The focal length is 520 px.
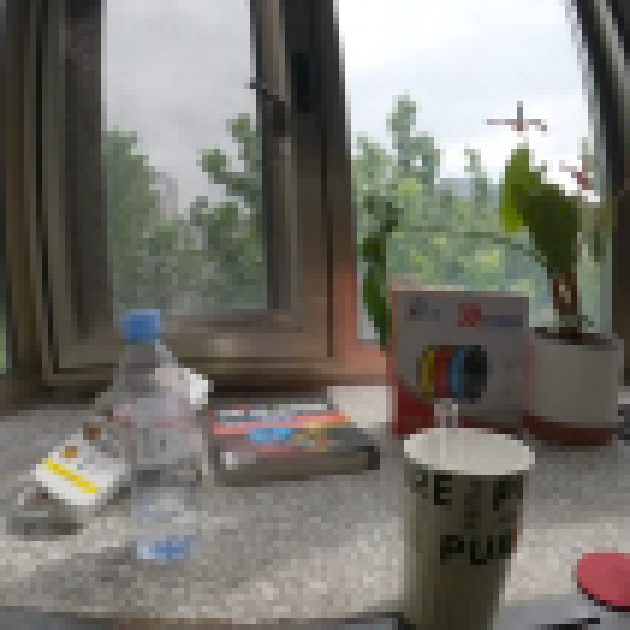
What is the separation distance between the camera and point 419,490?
12.16 inches

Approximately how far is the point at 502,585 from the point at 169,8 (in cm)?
112.4

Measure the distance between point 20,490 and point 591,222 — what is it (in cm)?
93.2

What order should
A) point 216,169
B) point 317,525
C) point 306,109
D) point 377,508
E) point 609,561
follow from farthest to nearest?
point 216,169
point 306,109
point 377,508
point 317,525
point 609,561

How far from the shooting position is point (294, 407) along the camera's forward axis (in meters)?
0.809

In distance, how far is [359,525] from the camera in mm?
472

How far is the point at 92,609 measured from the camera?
32.7cm

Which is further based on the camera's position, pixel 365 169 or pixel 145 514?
pixel 365 169

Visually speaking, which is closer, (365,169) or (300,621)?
(300,621)

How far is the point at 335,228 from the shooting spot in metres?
0.938

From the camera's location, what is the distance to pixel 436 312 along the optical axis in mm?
723

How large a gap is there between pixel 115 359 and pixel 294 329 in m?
0.348

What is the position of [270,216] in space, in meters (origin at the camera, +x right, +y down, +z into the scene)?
(-0.080, -0.193, 0.995)

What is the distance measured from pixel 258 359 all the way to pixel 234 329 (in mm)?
76

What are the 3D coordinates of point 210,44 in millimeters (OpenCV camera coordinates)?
(-183, -570, 945)

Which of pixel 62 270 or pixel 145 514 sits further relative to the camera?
pixel 62 270

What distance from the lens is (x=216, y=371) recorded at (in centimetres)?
96.2

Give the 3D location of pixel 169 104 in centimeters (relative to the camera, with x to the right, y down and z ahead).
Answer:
(-26.7, -43.8, 95.3)

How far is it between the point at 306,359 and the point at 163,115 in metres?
0.558

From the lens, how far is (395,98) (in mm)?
1024

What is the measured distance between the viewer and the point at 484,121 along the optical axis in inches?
41.09

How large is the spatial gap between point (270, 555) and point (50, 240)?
76.4 cm

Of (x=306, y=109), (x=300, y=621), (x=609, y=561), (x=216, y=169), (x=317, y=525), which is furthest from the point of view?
(x=216, y=169)
